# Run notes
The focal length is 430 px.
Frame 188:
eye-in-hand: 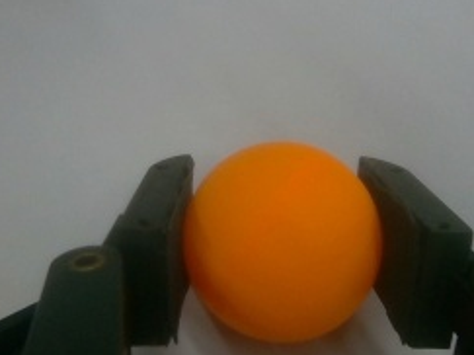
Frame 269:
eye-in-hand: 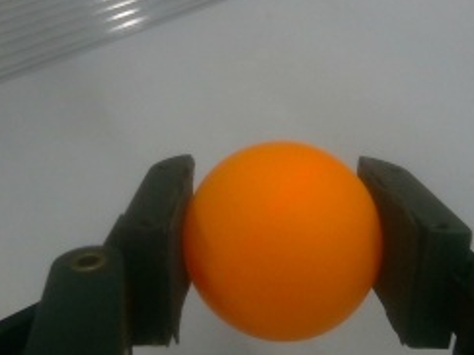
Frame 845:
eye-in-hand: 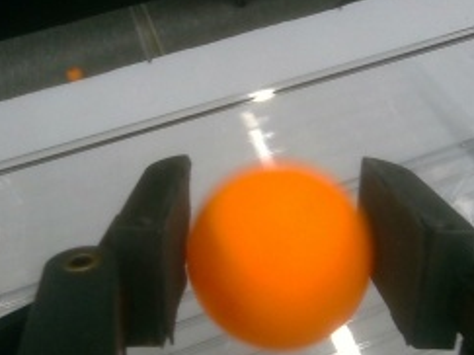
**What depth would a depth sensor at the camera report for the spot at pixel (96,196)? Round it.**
The spot at pixel (96,196) has a depth from the camera of 20 cm.

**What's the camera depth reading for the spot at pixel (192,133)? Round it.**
The spot at pixel (192,133) has a depth from the camera of 21 cm.

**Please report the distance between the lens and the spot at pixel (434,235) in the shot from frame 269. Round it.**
The depth of the spot at pixel (434,235) in the shot from frame 269 is 7 cm.

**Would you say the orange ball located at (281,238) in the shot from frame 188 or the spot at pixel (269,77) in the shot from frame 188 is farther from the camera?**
Of the pair the orange ball located at (281,238) in the shot from frame 188 and the spot at pixel (269,77) in the shot from frame 188, the one farther out is the spot at pixel (269,77) in the shot from frame 188.

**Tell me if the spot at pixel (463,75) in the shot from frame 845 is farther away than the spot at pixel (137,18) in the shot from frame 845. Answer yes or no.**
no

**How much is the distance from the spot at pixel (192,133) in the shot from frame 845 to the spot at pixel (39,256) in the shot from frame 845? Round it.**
The segment joining the spot at pixel (192,133) in the shot from frame 845 and the spot at pixel (39,256) in the shot from frame 845 has a length of 9 cm.

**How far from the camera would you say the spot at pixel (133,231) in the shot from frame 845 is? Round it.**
From the lens, the spot at pixel (133,231) in the shot from frame 845 is about 7 cm away.

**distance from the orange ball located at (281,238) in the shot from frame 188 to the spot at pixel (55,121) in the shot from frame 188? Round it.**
In the real scene, the orange ball located at (281,238) in the shot from frame 188 and the spot at pixel (55,121) in the shot from frame 188 are separated by 9 cm, point to point.

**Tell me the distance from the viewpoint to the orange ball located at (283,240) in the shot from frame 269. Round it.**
The estimated depth of the orange ball located at (283,240) in the shot from frame 269 from the camera is 7 cm.

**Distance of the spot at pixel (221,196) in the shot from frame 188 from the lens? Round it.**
The spot at pixel (221,196) in the shot from frame 188 lies at roughly 7 cm from the camera.

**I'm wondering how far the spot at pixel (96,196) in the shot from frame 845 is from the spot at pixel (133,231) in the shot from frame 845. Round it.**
The distance of the spot at pixel (133,231) in the shot from frame 845 from the spot at pixel (96,196) in the shot from frame 845 is about 13 cm.

